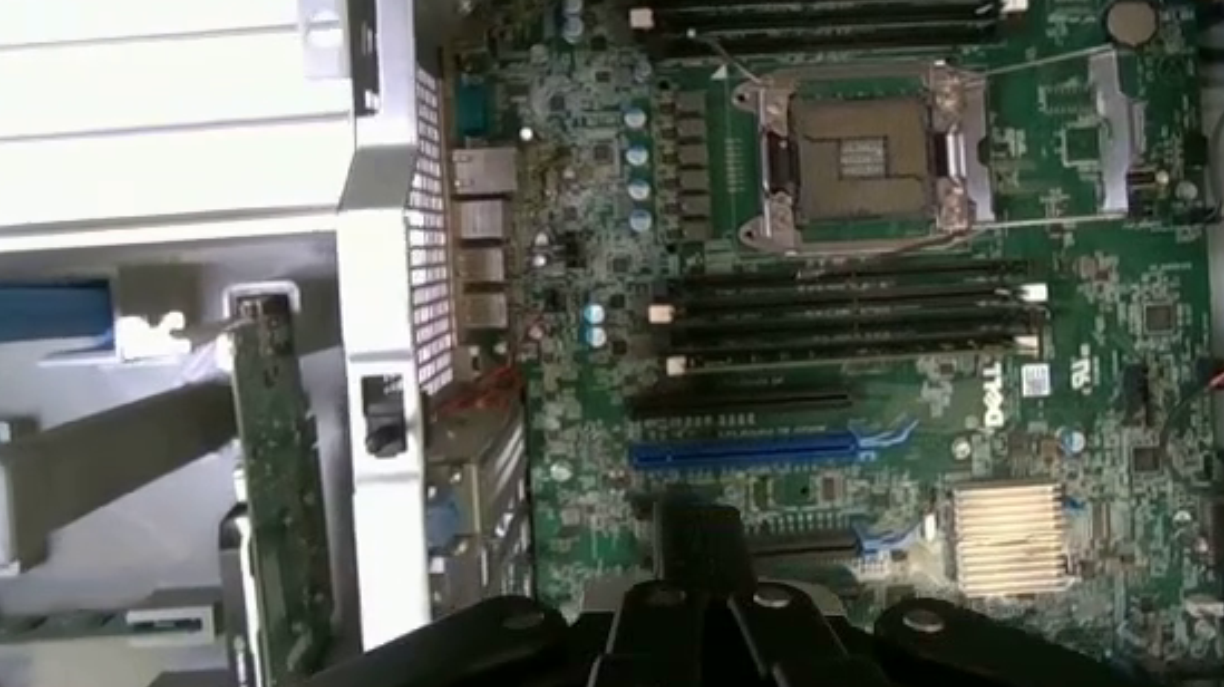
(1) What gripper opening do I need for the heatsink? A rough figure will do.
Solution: 5 cm
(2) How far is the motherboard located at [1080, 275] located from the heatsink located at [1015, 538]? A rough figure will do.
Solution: 11 cm
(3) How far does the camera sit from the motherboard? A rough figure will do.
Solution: 36 cm
